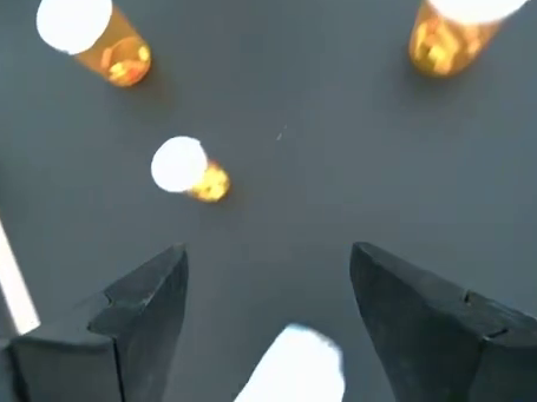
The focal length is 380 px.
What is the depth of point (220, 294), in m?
0.239
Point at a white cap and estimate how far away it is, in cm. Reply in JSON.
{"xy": [178, 162], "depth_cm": 19.4}
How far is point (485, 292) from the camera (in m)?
0.203
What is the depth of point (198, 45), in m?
0.273
